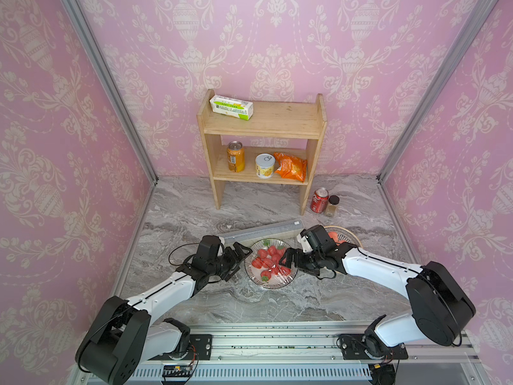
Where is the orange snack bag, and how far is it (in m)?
(291, 166), 0.903 m
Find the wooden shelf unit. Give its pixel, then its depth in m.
(308, 122), 0.802 m
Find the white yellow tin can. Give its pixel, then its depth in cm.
(264, 163), 90.4 cm
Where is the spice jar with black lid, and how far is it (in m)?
(334, 200), 1.011 m
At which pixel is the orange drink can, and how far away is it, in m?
(235, 150), 0.874 m
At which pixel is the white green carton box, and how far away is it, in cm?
(243, 108), 77.6 cm
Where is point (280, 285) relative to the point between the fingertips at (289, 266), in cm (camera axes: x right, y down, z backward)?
-3.9, 6.0, 3.3
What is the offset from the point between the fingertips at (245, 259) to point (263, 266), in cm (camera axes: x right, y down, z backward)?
6.8, 3.4, -3.3
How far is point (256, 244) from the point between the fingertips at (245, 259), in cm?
9.7
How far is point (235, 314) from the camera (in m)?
0.818
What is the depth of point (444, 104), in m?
0.877
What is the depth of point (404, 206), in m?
1.100
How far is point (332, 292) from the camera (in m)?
0.865
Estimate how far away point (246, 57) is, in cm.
82.7
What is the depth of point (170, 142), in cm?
110.0
